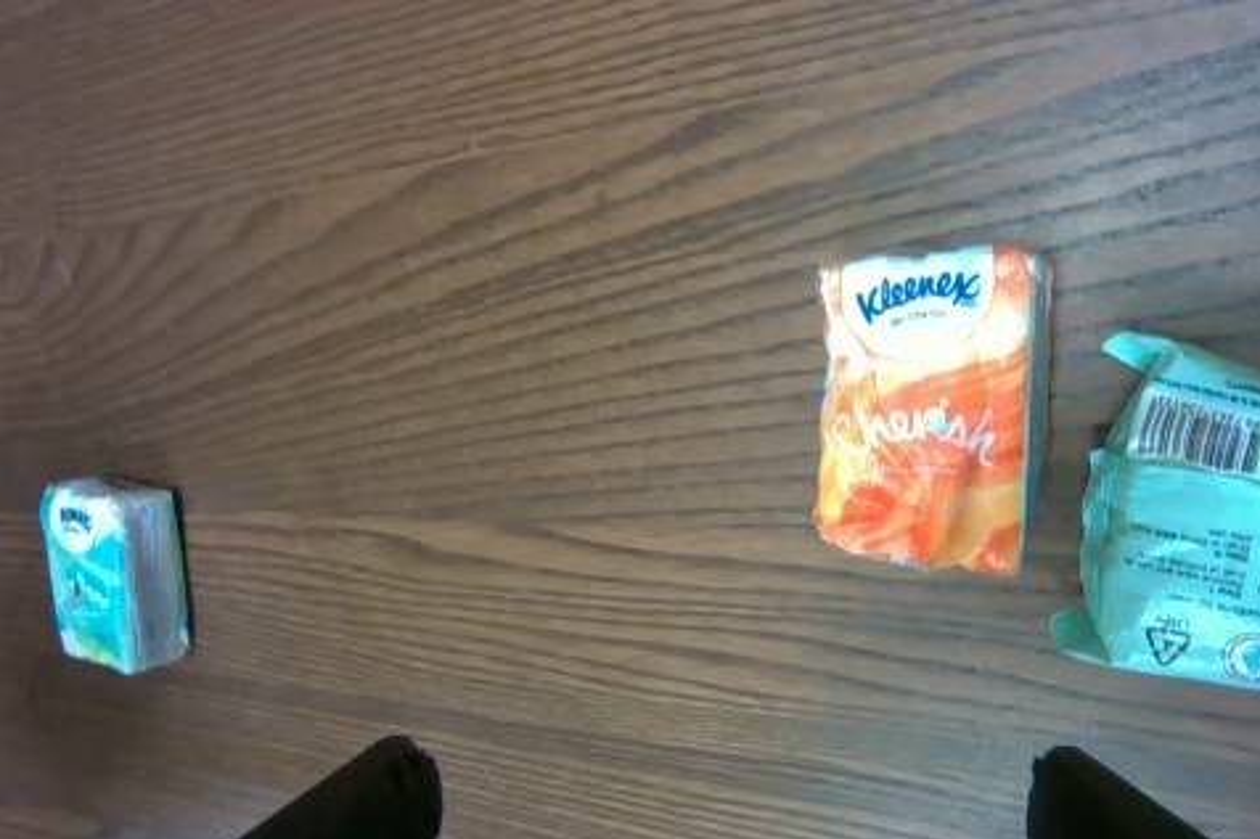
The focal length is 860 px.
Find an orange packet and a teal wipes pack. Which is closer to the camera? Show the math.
Orange packet: at (933, 329), depth ≈ 19.6 cm
Teal wipes pack: at (109, 517), depth ≈ 34.0 cm
Compare the depths: 19.6 < 34.0
Closer to the camera: orange packet
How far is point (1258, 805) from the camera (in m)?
0.211
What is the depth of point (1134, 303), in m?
0.205
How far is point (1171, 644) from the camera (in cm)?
19.2
